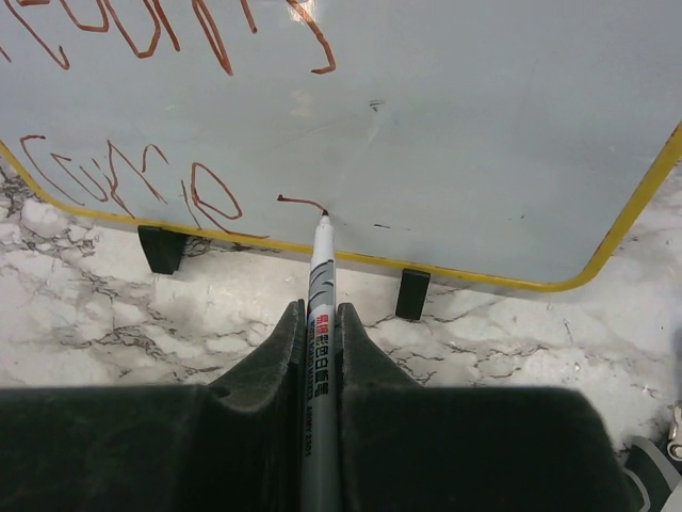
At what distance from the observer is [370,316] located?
226mm

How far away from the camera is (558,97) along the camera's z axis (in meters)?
0.131

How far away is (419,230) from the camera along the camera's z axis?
7.37 inches

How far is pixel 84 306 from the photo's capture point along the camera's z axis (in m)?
0.253

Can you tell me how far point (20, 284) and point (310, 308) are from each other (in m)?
0.232

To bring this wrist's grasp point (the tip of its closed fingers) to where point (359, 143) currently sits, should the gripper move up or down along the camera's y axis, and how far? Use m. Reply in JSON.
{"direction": "up", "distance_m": 0.065}

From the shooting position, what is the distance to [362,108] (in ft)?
0.499

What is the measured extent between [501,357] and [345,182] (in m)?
0.119

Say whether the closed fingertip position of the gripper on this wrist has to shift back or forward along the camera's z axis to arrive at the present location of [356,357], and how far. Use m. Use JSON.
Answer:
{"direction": "back", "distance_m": 0.052}

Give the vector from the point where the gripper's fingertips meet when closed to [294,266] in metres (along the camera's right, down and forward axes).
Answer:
(-0.023, -0.016, 0.090)

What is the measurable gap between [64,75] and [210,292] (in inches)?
4.96

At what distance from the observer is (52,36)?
0.506 feet

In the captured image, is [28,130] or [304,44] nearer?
[304,44]

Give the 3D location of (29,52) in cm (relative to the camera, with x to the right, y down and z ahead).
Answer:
(-12.3, -8.0, 16.1)

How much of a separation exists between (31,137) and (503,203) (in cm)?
21.7

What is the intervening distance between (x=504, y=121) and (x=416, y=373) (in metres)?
0.130

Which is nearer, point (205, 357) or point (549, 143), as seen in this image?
point (549, 143)

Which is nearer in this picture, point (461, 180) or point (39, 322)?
point (461, 180)

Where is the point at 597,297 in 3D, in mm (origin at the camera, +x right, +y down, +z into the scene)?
(129, 19, 211)

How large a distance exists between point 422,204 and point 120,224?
196 mm

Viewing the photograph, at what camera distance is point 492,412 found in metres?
0.034

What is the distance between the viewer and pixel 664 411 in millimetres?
194

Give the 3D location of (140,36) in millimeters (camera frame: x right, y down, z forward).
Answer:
(-74, -81, 150)

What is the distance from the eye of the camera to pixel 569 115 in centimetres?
13.4

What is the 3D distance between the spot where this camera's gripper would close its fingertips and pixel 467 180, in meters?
0.074

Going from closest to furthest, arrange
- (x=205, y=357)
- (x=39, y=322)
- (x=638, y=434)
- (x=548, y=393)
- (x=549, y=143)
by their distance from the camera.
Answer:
1. (x=548, y=393)
2. (x=549, y=143)
3. (x=638, y=434)
4. (x=205, y=357)
5. (x=39, y=322)

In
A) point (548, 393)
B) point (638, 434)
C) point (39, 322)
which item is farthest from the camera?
point (39, 322)
